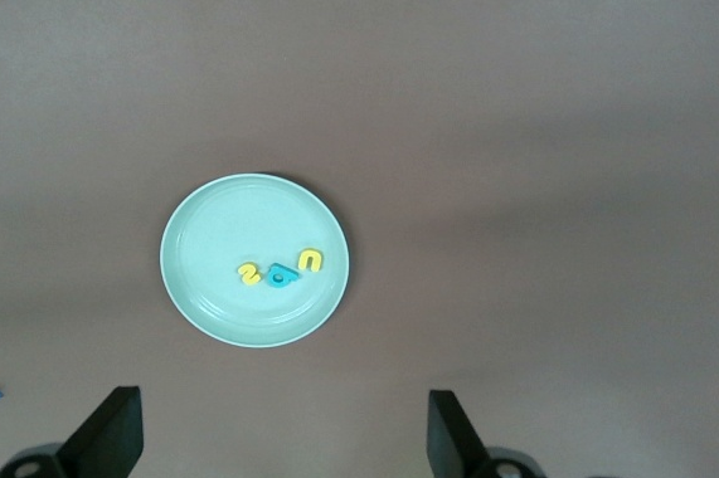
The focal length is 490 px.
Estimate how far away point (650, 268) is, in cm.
53.8
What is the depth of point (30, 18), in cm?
46.1
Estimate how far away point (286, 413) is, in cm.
60.8
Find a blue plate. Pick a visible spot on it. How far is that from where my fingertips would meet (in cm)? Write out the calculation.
Where the fingertips would meet: at (289, 400), depth ≈ 16.4 cm
Blue plate: at (256, 220), depth ≈ 52.1 cm
Forward = object depth − fingertip depth = 52.1 − 16.4 = 35.7 cm
Right of the fingertips ≈ -5.9 cm
Down from the fingertips ≈ -6.3 cm
Total distance = √(forward² + right² + down²) = √(35.7² + (-5.9)² + (-6.3)²) = 36.7 cm
